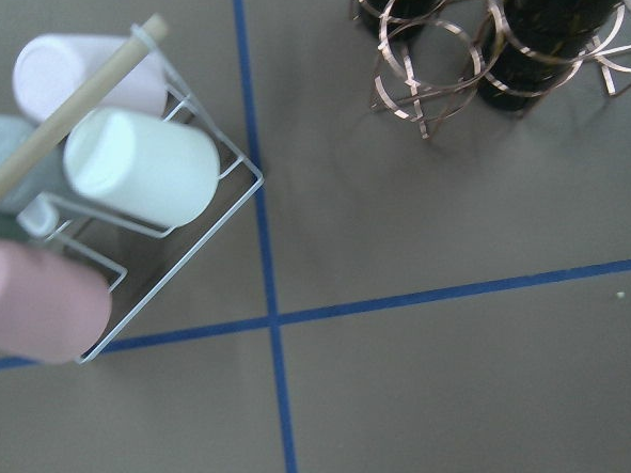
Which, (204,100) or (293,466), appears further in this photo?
(204,100)

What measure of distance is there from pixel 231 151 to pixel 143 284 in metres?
0.146

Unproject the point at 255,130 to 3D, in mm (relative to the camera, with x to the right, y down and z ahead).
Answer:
(-56, -99, 467)

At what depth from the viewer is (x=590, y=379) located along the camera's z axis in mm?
426

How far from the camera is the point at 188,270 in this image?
0.452 meters

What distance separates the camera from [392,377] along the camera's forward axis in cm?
43.3

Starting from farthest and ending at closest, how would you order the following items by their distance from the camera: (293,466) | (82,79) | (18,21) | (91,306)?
(18,21) → (293,466) → (91,306) → (82,79)

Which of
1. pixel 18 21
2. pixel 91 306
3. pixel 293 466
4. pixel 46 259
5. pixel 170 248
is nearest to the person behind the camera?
pixel 46 259

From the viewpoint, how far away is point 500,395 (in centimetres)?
42.8

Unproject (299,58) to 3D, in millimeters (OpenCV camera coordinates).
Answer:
(-15, -169, 473)

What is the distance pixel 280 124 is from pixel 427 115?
13.7cm

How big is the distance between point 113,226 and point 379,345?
0.265 m

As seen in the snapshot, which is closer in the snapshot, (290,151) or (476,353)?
(476,353)

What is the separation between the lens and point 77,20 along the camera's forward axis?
0.487 m

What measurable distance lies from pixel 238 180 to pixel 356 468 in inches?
10.82

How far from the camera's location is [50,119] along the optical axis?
10.97 inches

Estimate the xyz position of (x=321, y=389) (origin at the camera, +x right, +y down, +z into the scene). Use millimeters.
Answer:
(6, 134, 434)

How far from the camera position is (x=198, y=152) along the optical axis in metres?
0.347

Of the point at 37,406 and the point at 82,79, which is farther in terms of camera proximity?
the point at 37,406

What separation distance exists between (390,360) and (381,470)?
9.3 cm

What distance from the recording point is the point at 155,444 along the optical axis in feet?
1.419

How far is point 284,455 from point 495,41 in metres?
0.379

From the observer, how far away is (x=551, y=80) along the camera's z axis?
0.399 meters
